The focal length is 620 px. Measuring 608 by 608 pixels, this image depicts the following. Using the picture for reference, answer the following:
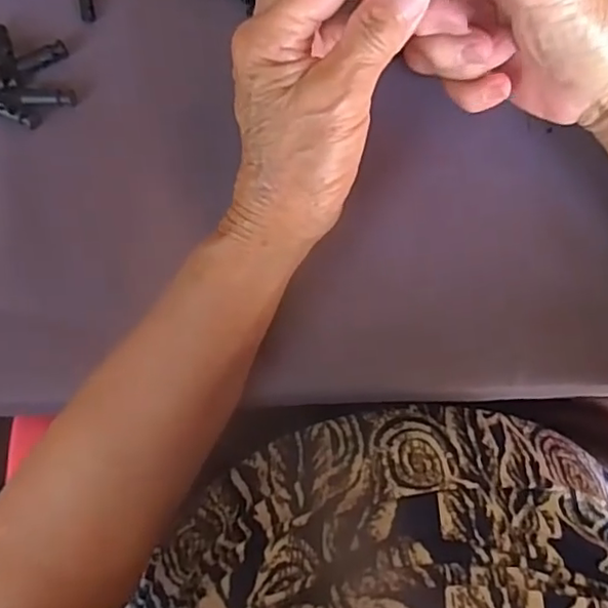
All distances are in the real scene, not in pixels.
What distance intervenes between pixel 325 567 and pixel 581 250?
197mm

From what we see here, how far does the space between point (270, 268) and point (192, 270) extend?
3.2cm

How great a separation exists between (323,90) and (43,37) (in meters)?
0.17

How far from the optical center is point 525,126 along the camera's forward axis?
303 millimetres

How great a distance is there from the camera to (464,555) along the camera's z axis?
27.7cm

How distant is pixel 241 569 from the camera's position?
0.31m

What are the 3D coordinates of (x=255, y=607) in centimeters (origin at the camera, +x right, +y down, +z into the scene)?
(-2.1, 13.6, 28.8)

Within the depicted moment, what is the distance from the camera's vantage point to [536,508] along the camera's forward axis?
30.4 centimetres

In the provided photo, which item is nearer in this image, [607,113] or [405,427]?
[607,113]

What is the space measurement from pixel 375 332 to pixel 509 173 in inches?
4.10

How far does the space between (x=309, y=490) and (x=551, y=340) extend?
0.14 meters

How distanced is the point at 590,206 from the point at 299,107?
160 mm

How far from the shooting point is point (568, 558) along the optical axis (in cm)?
28.4

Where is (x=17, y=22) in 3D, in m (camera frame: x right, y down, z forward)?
(-0.145, -0.144, 0.321)

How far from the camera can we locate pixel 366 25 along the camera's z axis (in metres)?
0.23

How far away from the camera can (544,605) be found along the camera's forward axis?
249mm

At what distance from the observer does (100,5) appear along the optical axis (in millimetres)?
316

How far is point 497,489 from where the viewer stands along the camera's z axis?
0.30 meters

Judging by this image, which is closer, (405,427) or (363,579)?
(363,579)

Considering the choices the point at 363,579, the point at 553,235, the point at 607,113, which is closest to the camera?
the point at 607,113

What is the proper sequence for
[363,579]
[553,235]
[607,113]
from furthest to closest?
1. [553,235]
2. [363,579]
3. [607,113]

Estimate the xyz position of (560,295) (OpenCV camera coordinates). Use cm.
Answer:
(13.1, -0.5, 31.0)

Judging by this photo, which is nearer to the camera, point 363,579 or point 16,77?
point 363,579
